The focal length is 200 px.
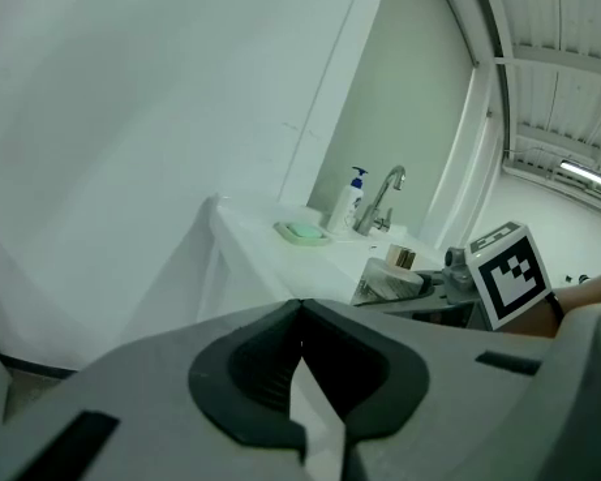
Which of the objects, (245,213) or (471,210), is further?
(471,210)

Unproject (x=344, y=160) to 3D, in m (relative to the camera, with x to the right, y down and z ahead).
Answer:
(0.180, -0.314, 0.730)

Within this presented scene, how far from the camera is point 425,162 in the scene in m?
1.19

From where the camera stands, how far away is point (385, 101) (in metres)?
0.70

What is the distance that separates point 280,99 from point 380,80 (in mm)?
584

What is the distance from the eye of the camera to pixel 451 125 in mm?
1259

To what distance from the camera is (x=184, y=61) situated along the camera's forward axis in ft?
0.77

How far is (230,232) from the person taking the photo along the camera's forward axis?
0.31m

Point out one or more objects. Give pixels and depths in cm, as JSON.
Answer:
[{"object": "bottle", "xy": [399, 269], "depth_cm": 20.0}]

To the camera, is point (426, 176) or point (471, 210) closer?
point (426, 176)

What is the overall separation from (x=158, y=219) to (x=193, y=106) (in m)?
0.24

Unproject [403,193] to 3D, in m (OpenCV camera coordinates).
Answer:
(0.671, -0.288, 1.165)

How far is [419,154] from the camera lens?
108.9 cm

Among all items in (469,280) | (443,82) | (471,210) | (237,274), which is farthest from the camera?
(471,210)

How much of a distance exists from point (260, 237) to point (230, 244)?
0.329ft

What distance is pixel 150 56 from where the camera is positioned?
7.87 inches

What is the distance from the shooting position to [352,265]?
0.50 m

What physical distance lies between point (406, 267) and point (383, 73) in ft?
2.89
